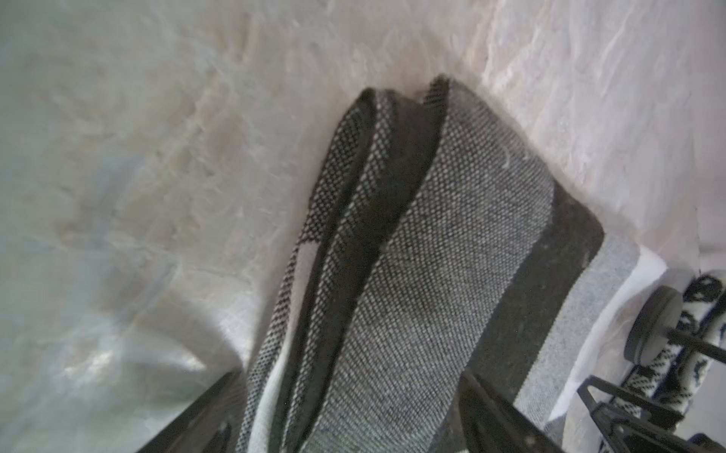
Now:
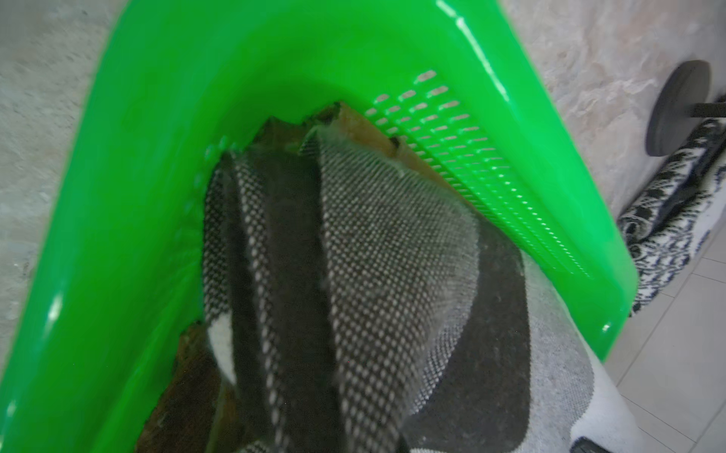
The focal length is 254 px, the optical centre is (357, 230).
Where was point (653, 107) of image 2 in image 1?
[627, 336]
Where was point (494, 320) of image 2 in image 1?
moved
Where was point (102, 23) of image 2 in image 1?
out of view
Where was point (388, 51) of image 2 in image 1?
out of view
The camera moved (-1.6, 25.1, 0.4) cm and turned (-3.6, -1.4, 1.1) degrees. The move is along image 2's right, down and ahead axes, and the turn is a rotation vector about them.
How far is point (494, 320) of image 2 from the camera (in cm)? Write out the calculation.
Same point in image 1: it moved, so can't triangulate
Depth by eye ≈ 11.5 cm
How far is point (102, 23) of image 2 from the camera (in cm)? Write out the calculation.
Same point in image 1: out of view, so can't triangulate
Depth by eye ≈ 10.1 cm
